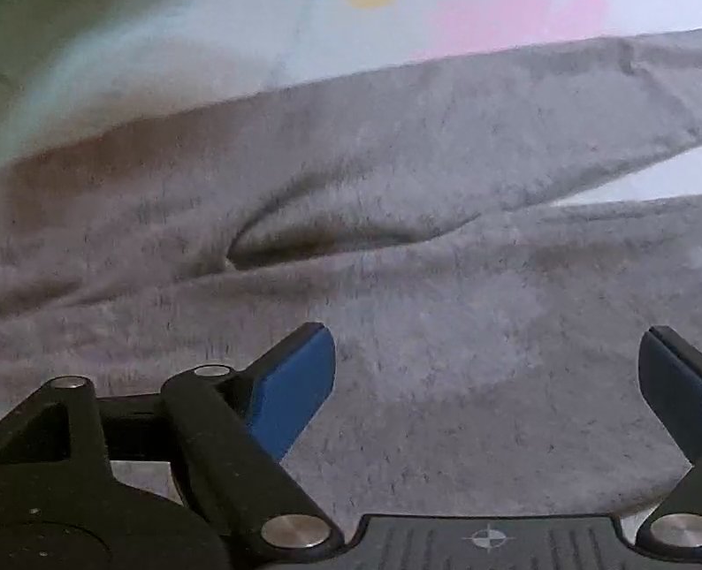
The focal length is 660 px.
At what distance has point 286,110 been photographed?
495 millimetres

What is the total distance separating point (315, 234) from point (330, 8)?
0.35 metres

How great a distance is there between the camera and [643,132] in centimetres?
45.3

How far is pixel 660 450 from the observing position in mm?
303

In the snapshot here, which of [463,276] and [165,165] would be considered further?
[165,165]

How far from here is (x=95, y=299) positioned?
383 millimetres

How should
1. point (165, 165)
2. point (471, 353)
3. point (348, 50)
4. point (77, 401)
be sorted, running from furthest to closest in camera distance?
point (348, 50) → point (165, 165) → point (471, 353) → point (77, 401)

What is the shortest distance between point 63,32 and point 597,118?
0.60 m

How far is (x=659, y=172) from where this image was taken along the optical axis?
0.43 meters

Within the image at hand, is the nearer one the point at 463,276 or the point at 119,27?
the point at 463,276

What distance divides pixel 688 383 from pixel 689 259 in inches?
12.45

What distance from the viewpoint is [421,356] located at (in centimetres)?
35.6

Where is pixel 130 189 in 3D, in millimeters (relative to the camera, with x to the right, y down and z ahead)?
(-157, -61, 439)

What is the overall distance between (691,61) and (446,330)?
368 mm

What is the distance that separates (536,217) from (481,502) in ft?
0.61

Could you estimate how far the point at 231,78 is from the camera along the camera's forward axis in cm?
56.7

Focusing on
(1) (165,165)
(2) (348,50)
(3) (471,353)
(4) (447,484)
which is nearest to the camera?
(4) (447,484)

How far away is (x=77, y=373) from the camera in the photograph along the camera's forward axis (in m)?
0.35

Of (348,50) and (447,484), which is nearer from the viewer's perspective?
(447,484)

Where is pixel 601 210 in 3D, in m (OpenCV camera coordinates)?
(0.160, -0.046, 0.397)

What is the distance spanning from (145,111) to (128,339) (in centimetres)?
25.9

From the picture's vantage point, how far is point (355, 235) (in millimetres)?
401

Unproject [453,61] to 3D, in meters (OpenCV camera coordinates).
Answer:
(0.084, -0.190, 0.529)
